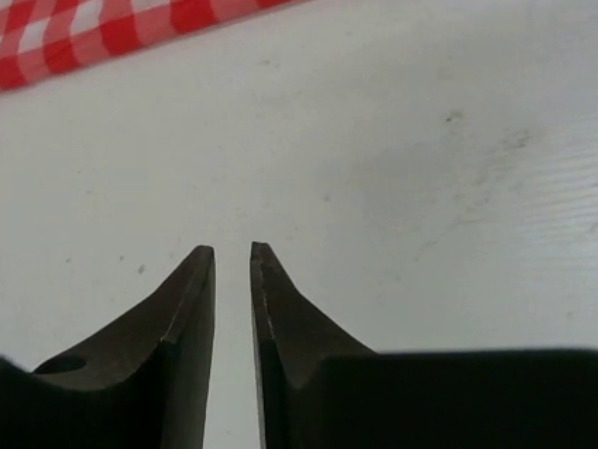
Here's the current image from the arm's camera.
- point <418, 117> distance from lens: 272 mm
- depth to point <556, 325>: 230 mm
- point <174, 283> depth from viewpoint: 114 mm
- depth to point <137, 338>: 85 mm
- camera range to point <593, 192>: 232 mm
